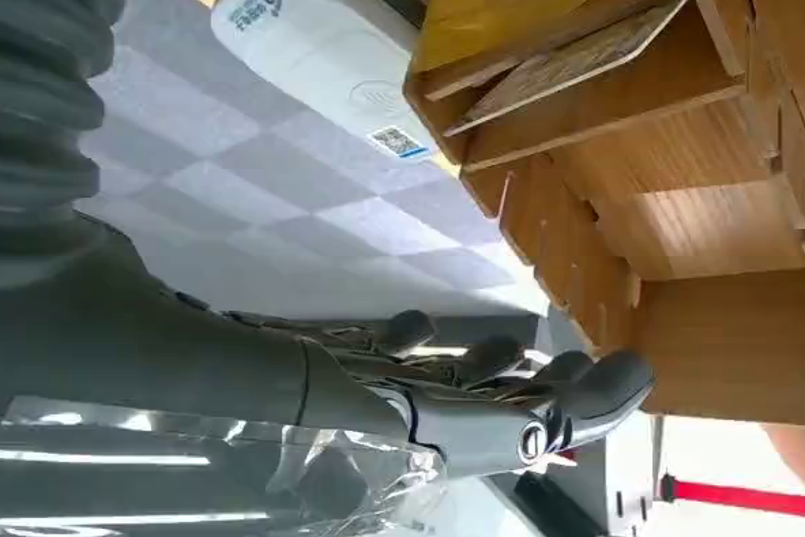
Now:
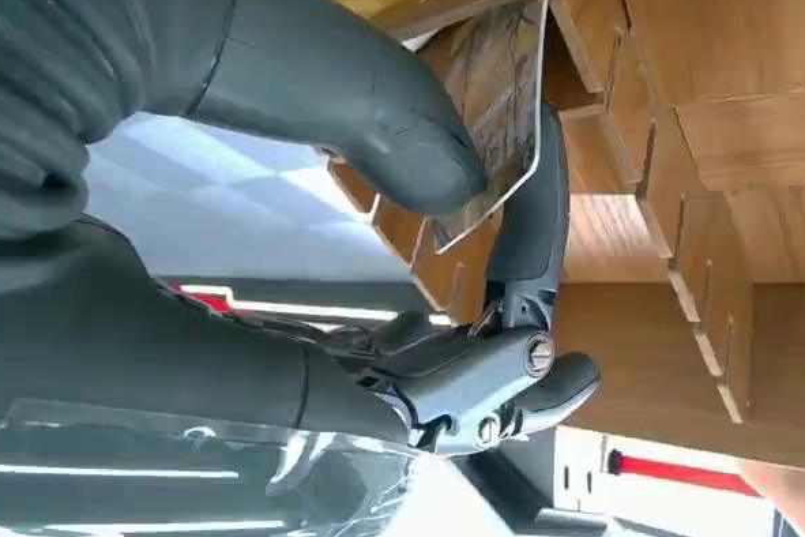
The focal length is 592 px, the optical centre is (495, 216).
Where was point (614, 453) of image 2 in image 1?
[667, 478]
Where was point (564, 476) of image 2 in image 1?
[617, 502]
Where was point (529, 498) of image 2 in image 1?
[581, 525]
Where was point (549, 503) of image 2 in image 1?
[603, 531]
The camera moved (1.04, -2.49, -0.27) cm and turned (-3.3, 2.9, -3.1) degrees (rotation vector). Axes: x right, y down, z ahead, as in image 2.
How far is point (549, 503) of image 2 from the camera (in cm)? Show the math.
In image 1: (603, 531)
Lens distortion: small
Corrected for the turn = (603, 531) rotated by (3.3, -2.9, 3.1) degrees = (554, 491)
Disparity in y = 491 − 503 = -12 px
Pixels from centre = 491 − 216 = 275 px
Depth = (focal length × move down − pixels from centre × move ahead) ÷ disparity = (592 × (-2.49) − 275 × (-0.27)) ÷ (-12) = (-1474.08 − (-74.25)) ÷ (-12) = -1399.83 ÷ (-12) = 116.7 cm
